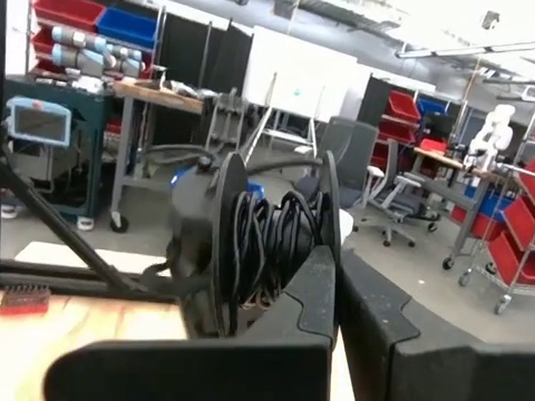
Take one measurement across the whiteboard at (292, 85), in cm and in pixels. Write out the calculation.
Actual size ≈ 91.0 cm
Edges: (285, 110), (306, 42)
Apparent size = sqrt((306 - 285)^2 + (110 - 42)^2) = 71 px
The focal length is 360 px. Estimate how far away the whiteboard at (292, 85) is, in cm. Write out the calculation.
Distance from the camera = focal length * actual size / apparent size = 360 * 91.0 / 71 = 461.4 cm
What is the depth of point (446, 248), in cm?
396.5
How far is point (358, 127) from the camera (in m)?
3.074
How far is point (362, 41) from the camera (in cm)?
535.0
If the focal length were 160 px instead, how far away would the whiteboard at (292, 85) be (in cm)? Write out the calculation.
Distance from the camera = focal length * actual size / apparent size = 160 * 91.0 / 71 = 205.1 cm
